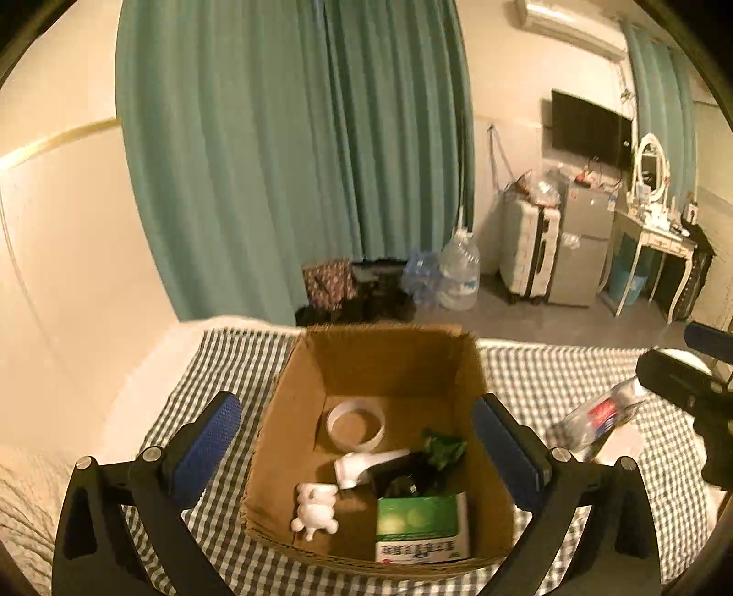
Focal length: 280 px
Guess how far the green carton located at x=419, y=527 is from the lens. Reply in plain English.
The photo places the green carton located at x=419, y=527 at a depth of 8.4 in.
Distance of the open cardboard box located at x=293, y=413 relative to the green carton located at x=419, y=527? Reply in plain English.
The distance from the green carton located at x=419, y=527 to the open cardboard box located at x=293, y=413 is 7.8 in.
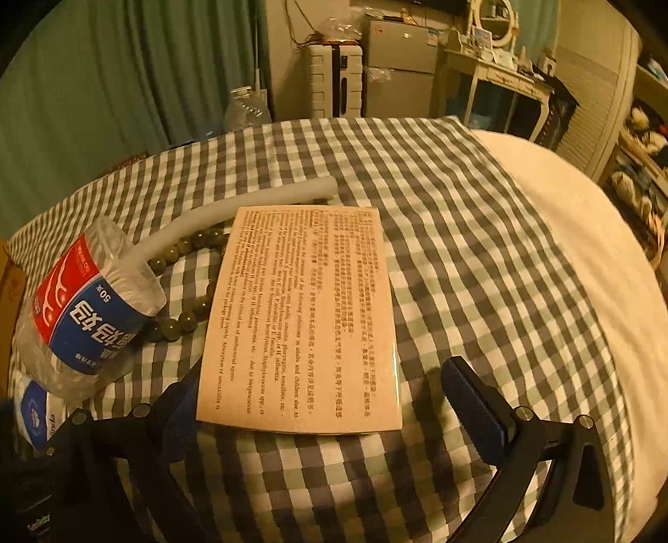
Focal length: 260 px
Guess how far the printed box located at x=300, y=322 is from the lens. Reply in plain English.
The photo places the printed box located at x=300, y=322 at a depth of 4.1 in.
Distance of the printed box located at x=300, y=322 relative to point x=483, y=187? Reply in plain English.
The distance from point x=483, y=187 to the printed box located at x=300, y=322 is 7.4 in.
